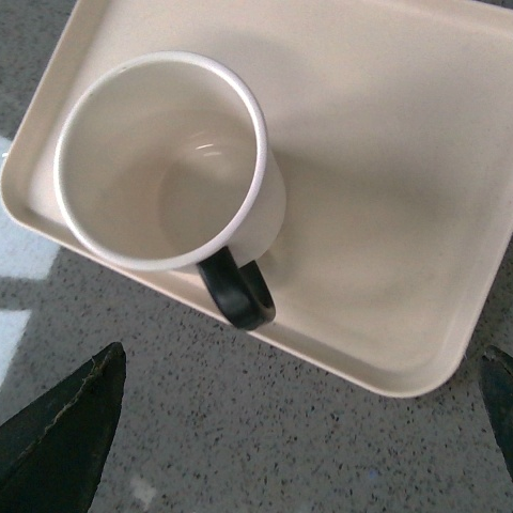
Would the gripper fingertips overshoot the plate @ (438, 214) given a forward move of 10 inches?
(A) Yes
(B) No
A
Which way along the image's horizontal axis does the mug @ (166, 161) need to go to meet the plate @ (438, 214)? Choose left or right.
(A) right
(B) left
A
